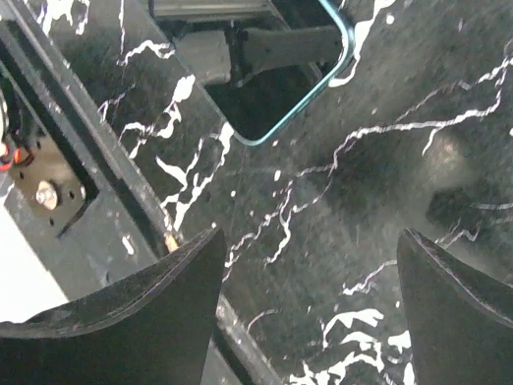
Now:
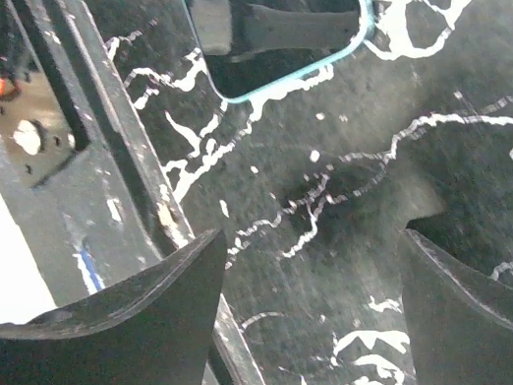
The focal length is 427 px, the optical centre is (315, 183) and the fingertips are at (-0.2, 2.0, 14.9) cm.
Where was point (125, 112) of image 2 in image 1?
[123, 161]
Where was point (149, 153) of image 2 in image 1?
[149, 192]
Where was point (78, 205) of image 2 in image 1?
[97, 246]
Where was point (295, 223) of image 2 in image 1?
[272, 232]
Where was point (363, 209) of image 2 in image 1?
[321, 213]
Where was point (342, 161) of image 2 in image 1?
[298, 177]
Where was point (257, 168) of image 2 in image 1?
[235, 192]
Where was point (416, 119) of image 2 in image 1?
[349, 134]
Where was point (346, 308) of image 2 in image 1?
[325, 297]
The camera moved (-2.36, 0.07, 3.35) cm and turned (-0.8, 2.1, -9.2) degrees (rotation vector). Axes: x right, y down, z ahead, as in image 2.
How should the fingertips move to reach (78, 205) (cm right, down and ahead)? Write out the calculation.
Match in image 1: (97, 246)
Lens distortion: small
With the camera's turn undone = (97, 246) rotated by (0.8, -2.1, 9.2) degrees = (70, 204)
Disparity in x = 70 - 78 = -8 px, too small to triangulate
Depth ≈ 25.3 cm
Right of the camera ≈ -14.2 cm
Down from the camera ≈ 1.3 cm
From the fingertips = (right, down, depth) - fingertips = (-14.2, 1.3, 25.3) - (-0.2, 2.0, 14.9) = (-14.0, -0.7, 10.4) cm
Between the fingers? no
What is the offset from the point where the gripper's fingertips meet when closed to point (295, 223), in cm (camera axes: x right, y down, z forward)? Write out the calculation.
Match in image 1: (272, 232)
Lens distortion: small
With the camera's turn undone = (272, 232) rotated by (0.8, -2.1, 9.2) degrees = (249, 217)
Disparity in x = 249 - 295 = -46 px
Pixels from centre = 249 - 315 = -66 px
Depth = (focal length × move right - pixels from centre × move ahead) / disparity = (427 × (-2.36) - (-66) × 3.35) / (-46) = (-1007.72 - (-221.1)) / (-46) = -786.62 / (-46) = 17.1 cm
Right of the camera = (x - centre x) × depth / focal length = (295 - 315) × 17.1 / 427 = -0.8 cm
Down from the camera = (y - centre y) × depth / focal length = (223 - 183) × 17.1 / 427 = 1.6 cm
From the fingertips = (right, down, depth) - fingertips = (-0.8, 1.6, 17.1) - (-0.2, 2.0, 14.9) = (-0.6, -0.4, 2.2) cm
Between the fingers? no
